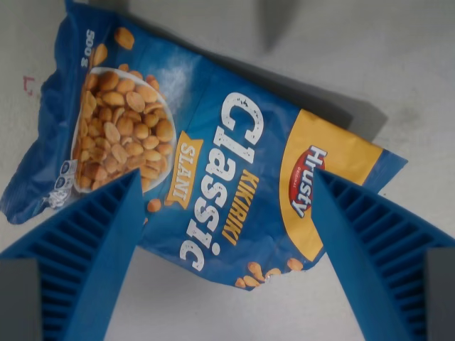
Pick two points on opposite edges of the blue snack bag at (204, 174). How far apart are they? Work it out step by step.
Actual size ≈ 13.8 cm
Endpoints: (175, 263), (238, 76)
Size in pixels = √((238 − 175)² + (263 − 76)²) = 197 px
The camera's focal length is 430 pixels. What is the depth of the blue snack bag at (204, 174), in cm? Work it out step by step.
Depth = focal length × actual size / size in pixels = 430 × 13.8 / 197 = 30.1 cm
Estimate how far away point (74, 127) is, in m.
0.247
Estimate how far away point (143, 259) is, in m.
0.326
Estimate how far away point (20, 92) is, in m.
0.276
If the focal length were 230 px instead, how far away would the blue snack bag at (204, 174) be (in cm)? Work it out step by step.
Depth = focal length × actual size / size in pixels = 230 × 13.8 / 197 = 16.1 cm
